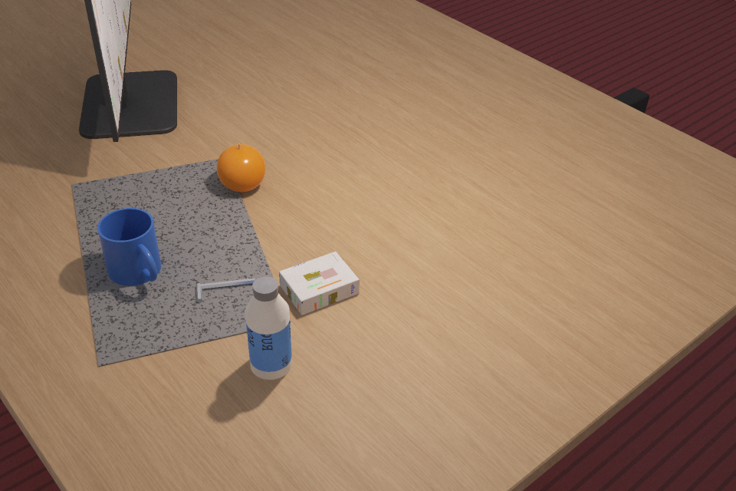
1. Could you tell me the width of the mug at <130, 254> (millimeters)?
Around 74 millimetres, I'd say.
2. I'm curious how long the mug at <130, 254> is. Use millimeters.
Maybe 111 millimetres.
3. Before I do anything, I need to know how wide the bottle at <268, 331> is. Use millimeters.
Approximately 52 millimetres.
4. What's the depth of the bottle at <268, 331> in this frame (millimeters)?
Around 1014 millimetres.
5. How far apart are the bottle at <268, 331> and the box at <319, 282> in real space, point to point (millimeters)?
Somewhere around 172 millimetres.
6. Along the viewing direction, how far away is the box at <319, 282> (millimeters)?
About 1170 millimetres from the camera.
